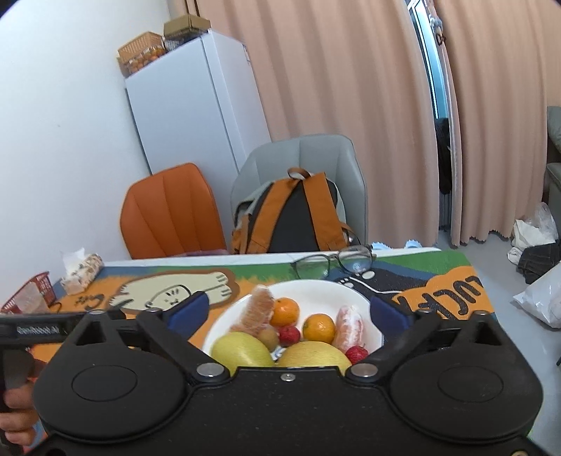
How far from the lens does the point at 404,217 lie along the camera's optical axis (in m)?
1.44

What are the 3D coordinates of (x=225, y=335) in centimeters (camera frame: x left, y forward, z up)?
(6.7, 25.7, -11.0)

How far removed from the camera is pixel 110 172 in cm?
96.0

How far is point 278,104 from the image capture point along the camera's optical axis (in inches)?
53.45

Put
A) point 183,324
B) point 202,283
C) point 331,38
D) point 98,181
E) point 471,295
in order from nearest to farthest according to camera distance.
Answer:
point 183,324
point 471,295
point 202,283
point 98,181
point 331,38

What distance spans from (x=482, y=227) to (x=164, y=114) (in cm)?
192.4

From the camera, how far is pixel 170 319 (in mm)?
93

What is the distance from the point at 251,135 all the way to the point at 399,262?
97.3cm

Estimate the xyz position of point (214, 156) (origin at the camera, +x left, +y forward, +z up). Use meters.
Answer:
(0.323, 1.075, 0.327)

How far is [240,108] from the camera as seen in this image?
41.26 inches

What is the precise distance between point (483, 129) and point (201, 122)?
146.5cm

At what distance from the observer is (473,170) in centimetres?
119.6

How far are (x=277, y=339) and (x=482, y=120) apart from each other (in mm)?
1520

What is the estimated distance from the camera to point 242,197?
87.4 centimetres

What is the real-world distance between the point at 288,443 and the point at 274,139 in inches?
60.21

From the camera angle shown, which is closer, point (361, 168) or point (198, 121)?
point (198, 121)

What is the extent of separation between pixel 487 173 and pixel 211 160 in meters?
1.50

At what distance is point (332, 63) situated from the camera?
45.77 inches

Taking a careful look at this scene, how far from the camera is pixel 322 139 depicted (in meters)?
0.79

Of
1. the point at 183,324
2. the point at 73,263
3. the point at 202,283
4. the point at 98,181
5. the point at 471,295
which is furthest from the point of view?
the point at 98,181

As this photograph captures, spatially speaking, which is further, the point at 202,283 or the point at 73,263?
the point at 73,263

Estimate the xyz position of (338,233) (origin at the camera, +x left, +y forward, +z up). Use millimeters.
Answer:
(-129, 659, -4)
